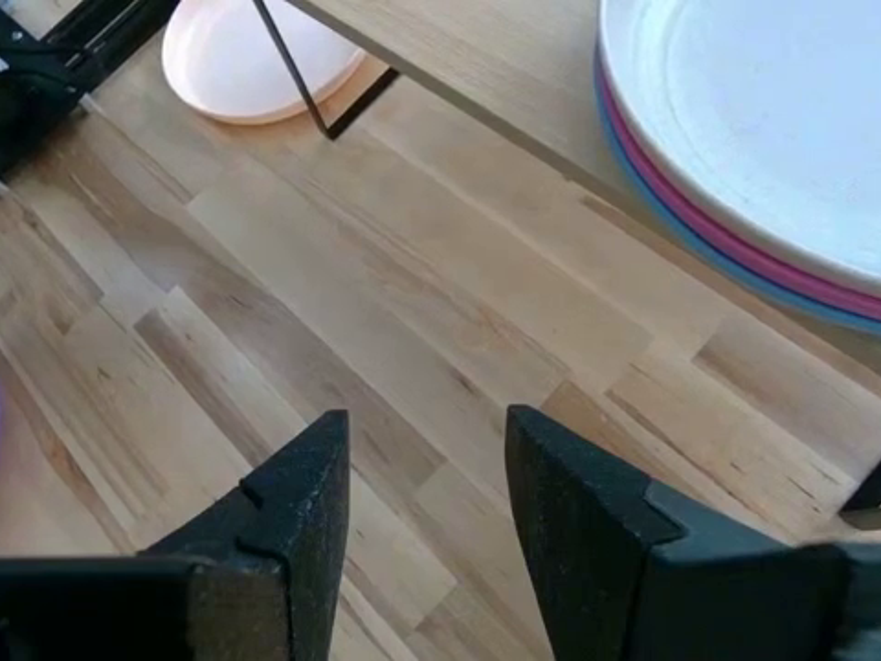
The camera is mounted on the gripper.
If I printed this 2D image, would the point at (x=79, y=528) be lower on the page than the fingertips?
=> yes
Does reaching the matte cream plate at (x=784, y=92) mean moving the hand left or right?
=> right
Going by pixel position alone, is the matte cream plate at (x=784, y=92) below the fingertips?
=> no
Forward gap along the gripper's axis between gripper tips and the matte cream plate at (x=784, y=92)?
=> 4.5 inches
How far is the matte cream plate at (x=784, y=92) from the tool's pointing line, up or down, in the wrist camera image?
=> 2.4 inches up
